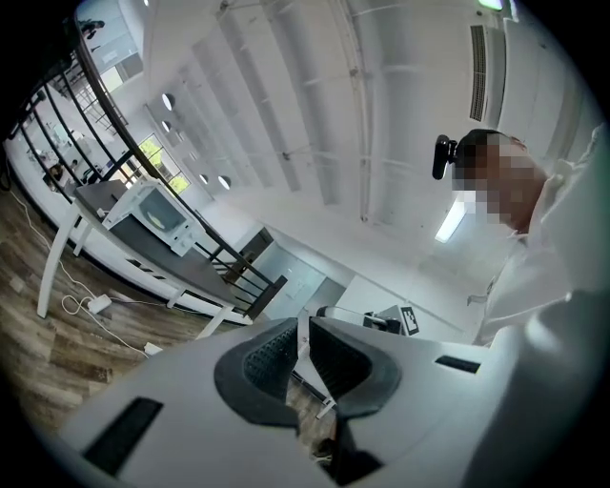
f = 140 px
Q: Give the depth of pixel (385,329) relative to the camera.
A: Depth: 20 cm.
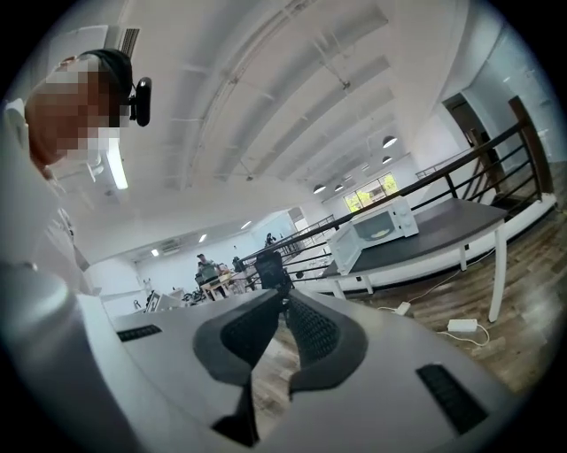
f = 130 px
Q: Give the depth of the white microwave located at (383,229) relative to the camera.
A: Depth: 97 cm.
